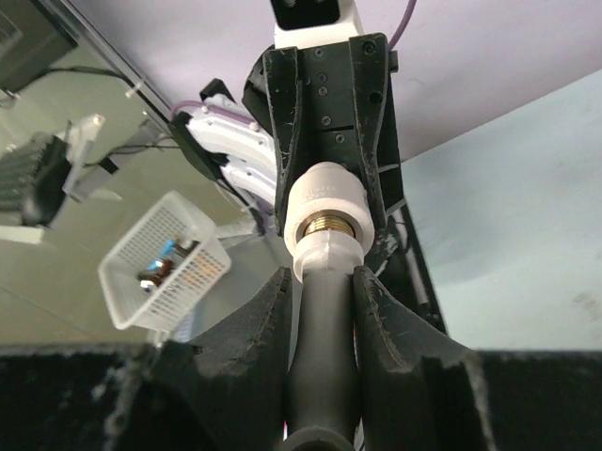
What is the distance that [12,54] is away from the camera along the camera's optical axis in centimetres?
60.9

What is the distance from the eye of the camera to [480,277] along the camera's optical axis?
54.6 centimetres

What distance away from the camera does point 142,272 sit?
3.377 feet

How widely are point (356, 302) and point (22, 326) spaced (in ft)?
5.91

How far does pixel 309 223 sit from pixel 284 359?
5.9cm

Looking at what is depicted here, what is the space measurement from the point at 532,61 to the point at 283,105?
66.9 cm

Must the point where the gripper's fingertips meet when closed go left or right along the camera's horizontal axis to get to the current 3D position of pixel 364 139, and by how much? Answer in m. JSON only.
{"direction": "right", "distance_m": 0.024}

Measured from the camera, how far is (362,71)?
0.729ft

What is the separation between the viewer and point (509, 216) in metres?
0.58

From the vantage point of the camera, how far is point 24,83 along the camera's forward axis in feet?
2.22

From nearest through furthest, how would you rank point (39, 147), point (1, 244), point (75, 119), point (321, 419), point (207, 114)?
point (321, 419)
point (207, 114)
point (39, 147)
point (75, 119)
point (1, 244)

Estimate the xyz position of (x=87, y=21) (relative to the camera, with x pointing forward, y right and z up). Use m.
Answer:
(0.639, -0.330, 0.316)

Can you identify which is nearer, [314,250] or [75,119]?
[314,250]

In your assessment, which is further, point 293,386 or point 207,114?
point 207,114

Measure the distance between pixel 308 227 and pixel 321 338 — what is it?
55mm

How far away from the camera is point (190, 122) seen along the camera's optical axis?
20.28 inches

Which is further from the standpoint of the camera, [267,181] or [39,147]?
[39,147]

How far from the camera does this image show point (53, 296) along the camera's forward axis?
1.46 meters

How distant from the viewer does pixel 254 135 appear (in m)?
0.46

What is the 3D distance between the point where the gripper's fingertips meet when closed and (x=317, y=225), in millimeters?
19

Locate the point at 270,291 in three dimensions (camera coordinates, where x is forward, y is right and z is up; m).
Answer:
(0.116, -0.009, -0.019)

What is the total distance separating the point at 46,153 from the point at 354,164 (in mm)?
563

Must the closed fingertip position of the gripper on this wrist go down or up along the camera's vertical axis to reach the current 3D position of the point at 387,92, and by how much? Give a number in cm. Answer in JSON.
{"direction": "up", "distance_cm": 9.4}

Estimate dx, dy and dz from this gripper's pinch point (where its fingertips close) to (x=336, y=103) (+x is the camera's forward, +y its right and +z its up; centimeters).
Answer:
(9.1, 1.3, 9.1)

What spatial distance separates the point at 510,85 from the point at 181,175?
736 millimetres

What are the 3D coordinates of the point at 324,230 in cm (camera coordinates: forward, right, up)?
(14.8, 0.9, -0.2)

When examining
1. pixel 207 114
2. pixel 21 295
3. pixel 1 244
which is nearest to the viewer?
pixel 207 114
